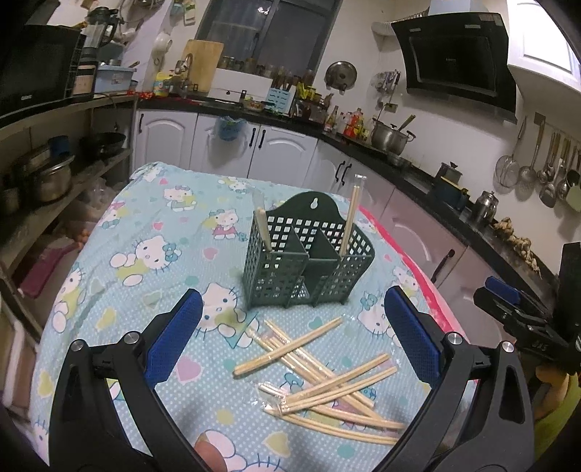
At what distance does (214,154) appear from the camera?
1.341 m

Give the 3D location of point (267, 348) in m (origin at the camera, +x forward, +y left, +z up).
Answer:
(0.260, 0.029, -0.151)

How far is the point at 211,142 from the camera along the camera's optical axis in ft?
4.234

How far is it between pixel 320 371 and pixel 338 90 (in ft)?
7.069

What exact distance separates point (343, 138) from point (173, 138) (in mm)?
1106

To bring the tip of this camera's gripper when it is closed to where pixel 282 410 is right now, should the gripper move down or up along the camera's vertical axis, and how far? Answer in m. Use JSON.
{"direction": "down", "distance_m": 0.152}

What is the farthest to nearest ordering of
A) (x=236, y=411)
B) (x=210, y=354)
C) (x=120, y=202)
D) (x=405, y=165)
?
(x=405, y=165), (x=120, y=202), (x=210, y=354), (x=236, y=411)

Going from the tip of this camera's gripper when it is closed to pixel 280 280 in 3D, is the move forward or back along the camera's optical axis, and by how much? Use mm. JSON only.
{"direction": "forward", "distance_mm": 166}

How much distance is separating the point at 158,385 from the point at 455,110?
168.6cm

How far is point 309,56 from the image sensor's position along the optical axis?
1606 mm

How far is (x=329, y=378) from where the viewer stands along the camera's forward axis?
237 mm

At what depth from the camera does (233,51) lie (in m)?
1.453

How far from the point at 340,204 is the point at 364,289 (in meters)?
0.422

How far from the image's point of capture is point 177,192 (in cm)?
52.2

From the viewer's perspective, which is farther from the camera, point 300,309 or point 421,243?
point 421,243

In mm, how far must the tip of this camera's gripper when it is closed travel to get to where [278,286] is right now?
181

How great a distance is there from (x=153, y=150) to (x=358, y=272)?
1.441 m

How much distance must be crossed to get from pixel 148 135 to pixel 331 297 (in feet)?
4.720

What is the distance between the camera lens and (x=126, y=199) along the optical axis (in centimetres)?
42.6

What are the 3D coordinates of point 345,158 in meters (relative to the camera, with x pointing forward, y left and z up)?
(1.154, -0.304, 0.396)

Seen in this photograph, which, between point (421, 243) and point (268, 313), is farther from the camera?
point (421, 243)

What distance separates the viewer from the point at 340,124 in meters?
1.757

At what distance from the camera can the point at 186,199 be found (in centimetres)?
50.7

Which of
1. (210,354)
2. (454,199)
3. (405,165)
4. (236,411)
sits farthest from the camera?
(405,165)

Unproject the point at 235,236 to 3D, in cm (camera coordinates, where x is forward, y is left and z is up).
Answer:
(44.6, 11.1, -1.0)

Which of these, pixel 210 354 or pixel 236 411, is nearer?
pixel 236 411

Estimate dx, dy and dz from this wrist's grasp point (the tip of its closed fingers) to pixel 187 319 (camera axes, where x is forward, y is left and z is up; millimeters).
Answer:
(-39, 48, -7)
